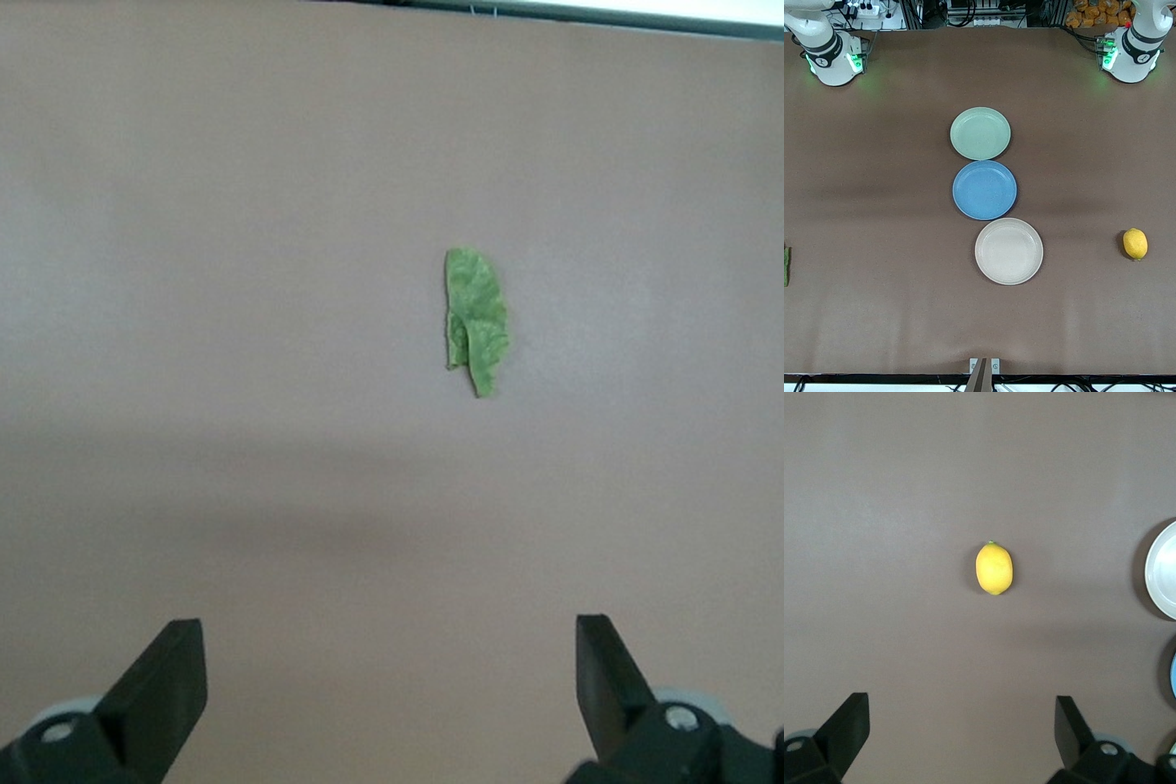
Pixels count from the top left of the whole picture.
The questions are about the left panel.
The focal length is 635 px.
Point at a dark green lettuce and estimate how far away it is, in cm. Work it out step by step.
Pixel: (475, 322)
Endpoints: (474, 249), (479, 397)
Apparent span = sqrt((479 - 474)^2 + (397 - 249)^2) = 148 px
True span ≈ 14.3 cm
Distance from the camera = focal length * true span / apparent span = 635 * 14.3 / 148 = 61.4 cm
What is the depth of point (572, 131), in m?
0.615
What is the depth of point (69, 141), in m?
0.622
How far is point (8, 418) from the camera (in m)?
0.630
